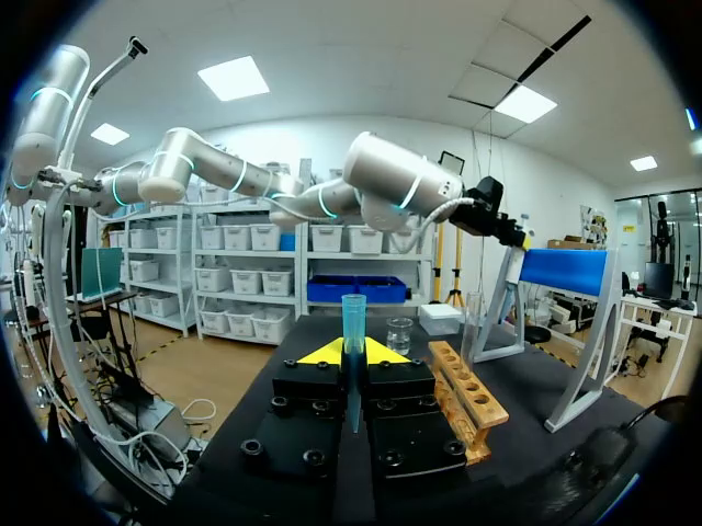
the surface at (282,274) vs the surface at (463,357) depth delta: 1.75 meters
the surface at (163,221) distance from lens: 2.34 meters
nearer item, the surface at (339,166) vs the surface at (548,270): the surface at (548,270)
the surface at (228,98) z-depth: 1.76 meters
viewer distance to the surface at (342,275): 2.49 meters
